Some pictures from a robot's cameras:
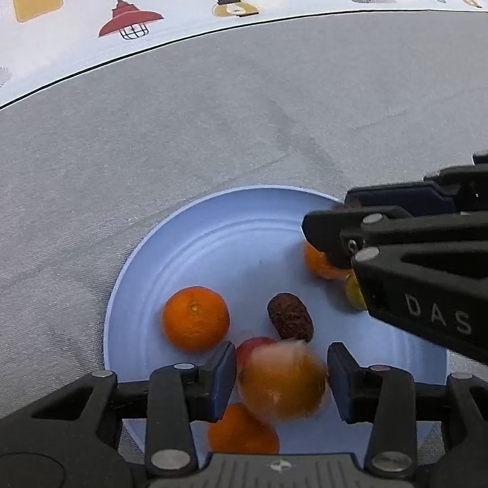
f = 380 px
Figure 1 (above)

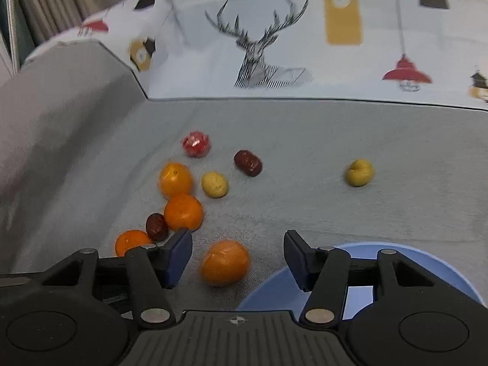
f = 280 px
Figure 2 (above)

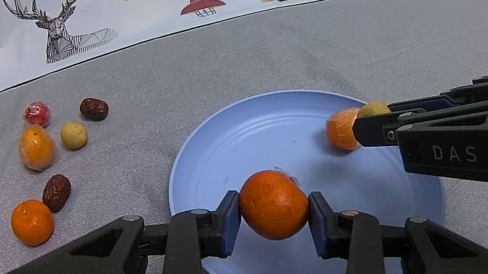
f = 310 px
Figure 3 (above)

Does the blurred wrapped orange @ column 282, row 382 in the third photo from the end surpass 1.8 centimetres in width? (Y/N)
Y

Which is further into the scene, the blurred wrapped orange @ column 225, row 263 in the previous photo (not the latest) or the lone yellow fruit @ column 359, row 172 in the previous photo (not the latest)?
The lone yellow fruit, by depth.

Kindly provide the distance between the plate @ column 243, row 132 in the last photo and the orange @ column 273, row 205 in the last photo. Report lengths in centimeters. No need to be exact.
Roughly 14 centimetres in a straight line.

